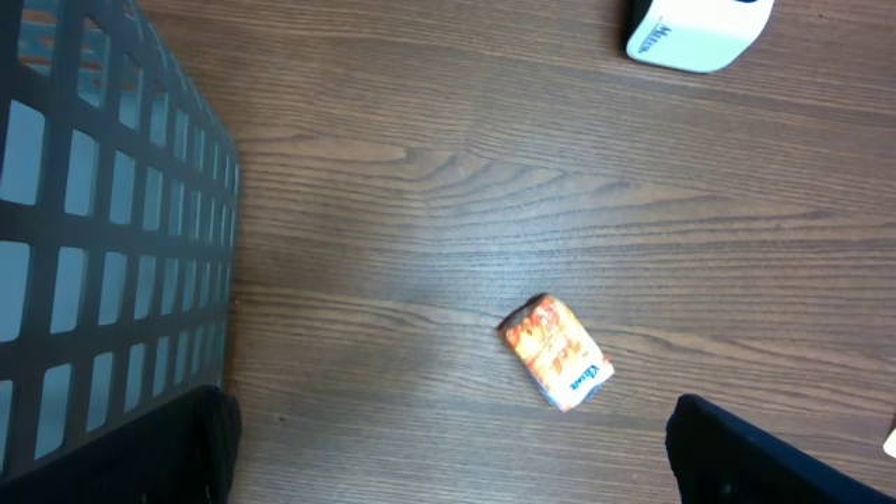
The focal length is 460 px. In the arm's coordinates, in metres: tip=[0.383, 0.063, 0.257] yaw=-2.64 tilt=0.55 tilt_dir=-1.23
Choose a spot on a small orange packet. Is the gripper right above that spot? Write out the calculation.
Small orange packet: pixel (542, 331)
Spot straight below the gripper: (414, 326)
Error right in the image ~ 0.094 m
Error up in the image ~ -0.001 m
Image right, in the arm's axes = (cos(yaw), sin(yaw)) = (cos(-2.64), sin(-2.64)) = (-0.877, -0.481)
Image up, in the arm's axes = (-sin(yaw), cos(yaw)) = (0.481, -0.877)
Move = error right * image right + error up * image up = 0.094 * (-0.877, -0.481) + (-0.001) * (0.481, -0.877) = (-0.083, -0.044) m
New position = tip + move = (0.383, 0.063) + (-0.083, -0.044) = (0.300, 0.019) m
Length of the move = sqrt((-0.083)**2 + (-0.044)**2) = 0.094 m
Lined up (within 0.02 m)? 0.094 >= 0.02, so no
